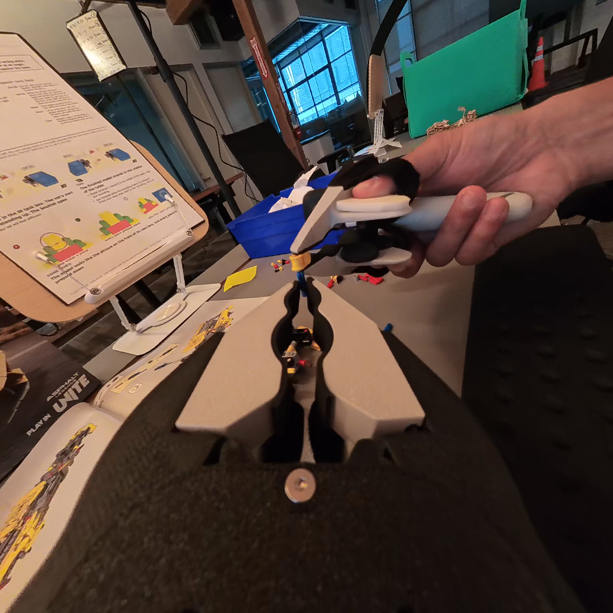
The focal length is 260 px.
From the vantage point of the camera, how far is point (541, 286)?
0.229 metres

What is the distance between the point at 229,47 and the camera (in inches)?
183.97

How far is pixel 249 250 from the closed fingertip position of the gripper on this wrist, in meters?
0.543

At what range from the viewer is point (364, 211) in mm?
157

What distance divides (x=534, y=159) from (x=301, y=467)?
0.785ft

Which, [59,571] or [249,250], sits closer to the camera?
[59,571]

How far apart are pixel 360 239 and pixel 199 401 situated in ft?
0.539

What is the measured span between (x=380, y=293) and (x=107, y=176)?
1.700 feet

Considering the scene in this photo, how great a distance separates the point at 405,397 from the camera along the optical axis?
0.072m

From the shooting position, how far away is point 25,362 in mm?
363

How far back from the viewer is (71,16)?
9.768 ft

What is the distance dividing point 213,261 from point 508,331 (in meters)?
3.389

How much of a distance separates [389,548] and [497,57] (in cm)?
142.2

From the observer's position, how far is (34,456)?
0.317 m

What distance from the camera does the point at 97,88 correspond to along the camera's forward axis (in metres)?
3.355

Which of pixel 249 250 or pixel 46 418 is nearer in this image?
pixel 46 418

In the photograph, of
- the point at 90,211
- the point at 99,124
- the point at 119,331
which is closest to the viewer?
the point at 90,211

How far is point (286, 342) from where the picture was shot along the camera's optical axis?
0.352 ft

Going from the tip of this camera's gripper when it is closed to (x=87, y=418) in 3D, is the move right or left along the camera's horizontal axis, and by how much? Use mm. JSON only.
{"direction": "left", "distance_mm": 278}

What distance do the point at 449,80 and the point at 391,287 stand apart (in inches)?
45.54

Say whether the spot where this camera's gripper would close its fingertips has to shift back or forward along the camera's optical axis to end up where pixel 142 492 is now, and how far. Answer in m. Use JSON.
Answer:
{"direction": "back", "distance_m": 0.101}

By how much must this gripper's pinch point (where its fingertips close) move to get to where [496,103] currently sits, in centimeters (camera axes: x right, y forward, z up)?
(72.2, 82.2, 75.3)

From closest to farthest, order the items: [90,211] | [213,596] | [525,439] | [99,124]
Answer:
[213,596] < [525,439] < [90,211] < [99,124]

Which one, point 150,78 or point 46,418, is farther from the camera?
point 150,78

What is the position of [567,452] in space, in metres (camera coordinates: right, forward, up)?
(0.138, 0.136, -0.077)

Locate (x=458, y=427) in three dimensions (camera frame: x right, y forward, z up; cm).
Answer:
(3.8, 6.4, -3.0)

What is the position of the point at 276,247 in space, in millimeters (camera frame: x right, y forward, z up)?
(-72, 607, 139)
